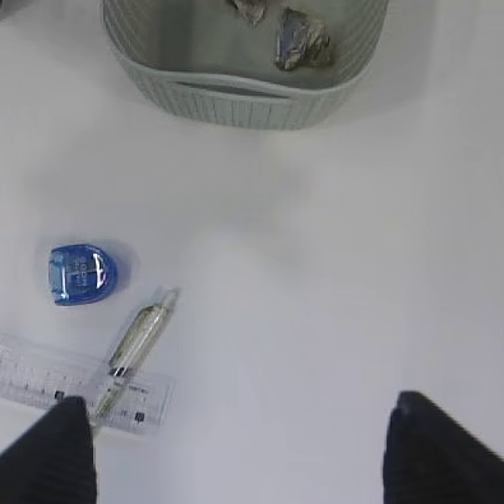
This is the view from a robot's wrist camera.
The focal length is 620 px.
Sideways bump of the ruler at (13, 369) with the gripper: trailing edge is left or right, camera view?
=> Right.
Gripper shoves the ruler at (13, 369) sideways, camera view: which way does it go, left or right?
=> Left.
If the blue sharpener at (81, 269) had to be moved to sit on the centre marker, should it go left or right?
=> Right.
